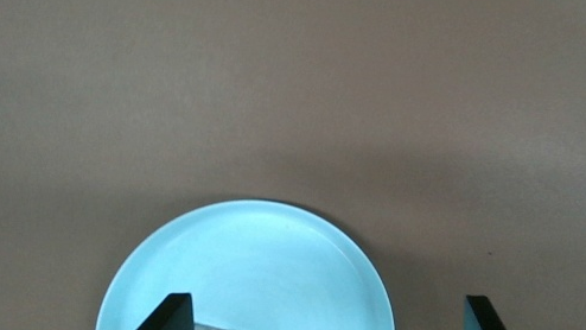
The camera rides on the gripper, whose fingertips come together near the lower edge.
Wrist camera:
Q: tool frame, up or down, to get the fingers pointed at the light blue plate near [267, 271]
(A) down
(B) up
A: (A) down
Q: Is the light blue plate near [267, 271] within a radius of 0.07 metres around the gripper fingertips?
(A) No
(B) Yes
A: (A) No
